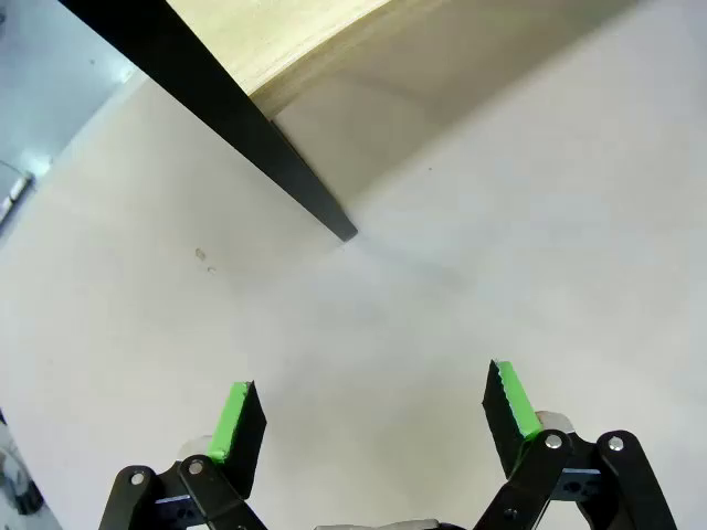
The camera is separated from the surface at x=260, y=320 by 23 cm.
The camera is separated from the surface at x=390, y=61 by 24 cm.
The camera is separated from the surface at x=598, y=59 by 22 cm.
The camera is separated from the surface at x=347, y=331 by 23 cm.
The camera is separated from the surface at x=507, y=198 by 22 cm.
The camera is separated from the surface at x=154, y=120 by 25 cm.
